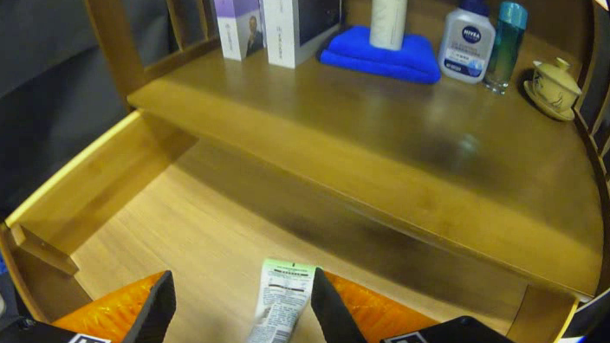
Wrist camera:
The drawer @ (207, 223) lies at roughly 11.0 in from the camera.
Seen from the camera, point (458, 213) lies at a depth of 6.7 in.
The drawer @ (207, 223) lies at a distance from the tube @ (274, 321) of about 5.3 in.
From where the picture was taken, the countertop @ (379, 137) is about 8.7 in away.
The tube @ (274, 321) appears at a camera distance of 7.9 in.
